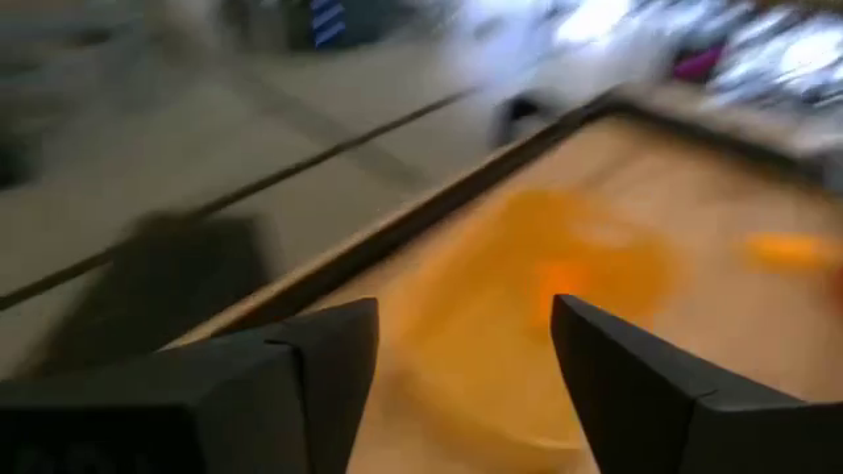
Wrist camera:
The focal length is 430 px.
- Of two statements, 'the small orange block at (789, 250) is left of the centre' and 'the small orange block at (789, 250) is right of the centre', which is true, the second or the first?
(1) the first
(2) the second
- (2) the second
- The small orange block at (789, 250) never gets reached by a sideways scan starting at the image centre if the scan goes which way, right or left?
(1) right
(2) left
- (2) left
